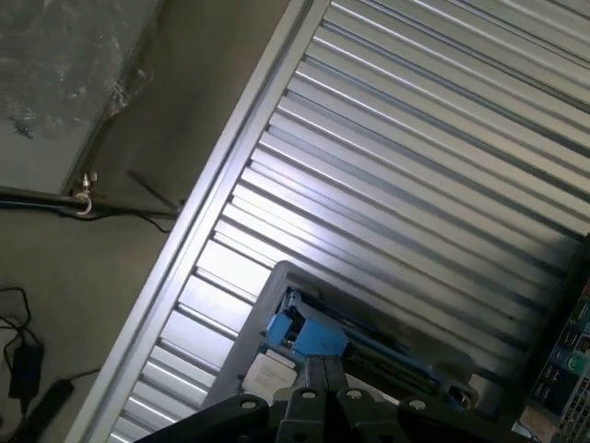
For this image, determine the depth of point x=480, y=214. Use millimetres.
Close to 353 mm.
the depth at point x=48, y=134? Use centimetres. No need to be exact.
About 106 cm.
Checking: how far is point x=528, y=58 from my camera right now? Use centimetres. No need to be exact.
Close to 36 cm.
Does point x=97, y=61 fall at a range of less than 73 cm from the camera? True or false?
false
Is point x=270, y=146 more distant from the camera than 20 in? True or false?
false
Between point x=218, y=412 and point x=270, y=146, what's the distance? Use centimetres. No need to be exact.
I'd say 30 cm.
